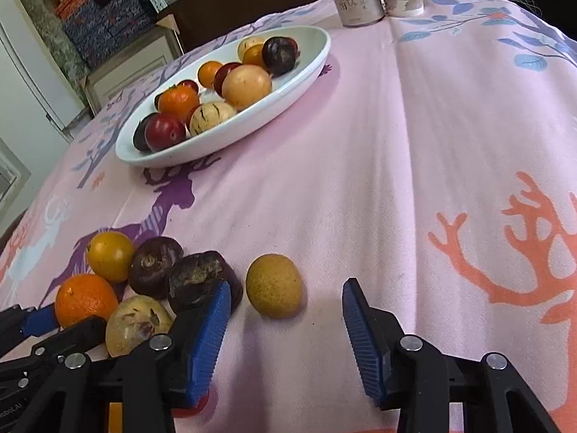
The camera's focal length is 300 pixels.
### The pale speckled fruit at (x=273, y=281) — how wide is it in reality? A rough figure will do.
Just about 25 millimeters.

### Which is the closer of the two, the small red fruit at (x=165, y=129) or the pale speckled fruit at (x=273, y=281)?
The pale speckled fruit is closest.

### depth of the white oval plate at (x=313, y=40)
A rough figure will do.
About 288 millimeters from the camera.

### Distance from the pale speckled fruit at (x=273, y=281) to the small red fruit at (x=165, y=129)? A rough figure will do.
~187 millimeters

